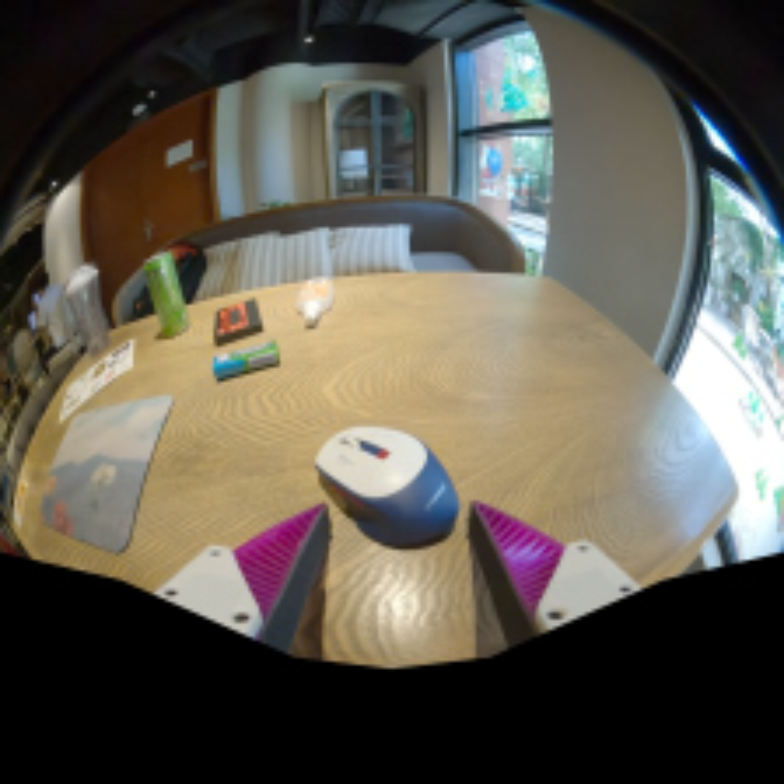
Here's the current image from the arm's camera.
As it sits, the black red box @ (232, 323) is 1.6 centimeters tall.
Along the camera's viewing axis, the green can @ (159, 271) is 35.8 centimeters out.
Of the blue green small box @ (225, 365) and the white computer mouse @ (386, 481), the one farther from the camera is the blue green small box.
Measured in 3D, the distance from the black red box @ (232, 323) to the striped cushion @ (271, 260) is 87.6 centimeters.
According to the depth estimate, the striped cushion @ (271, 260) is 112.1 centimeters from the camera.
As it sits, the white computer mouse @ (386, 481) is 3.9 centimeters tall.
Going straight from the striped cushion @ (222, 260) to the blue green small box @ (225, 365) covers 124.5 centimeters.
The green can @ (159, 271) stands 14.1 centimeters high.
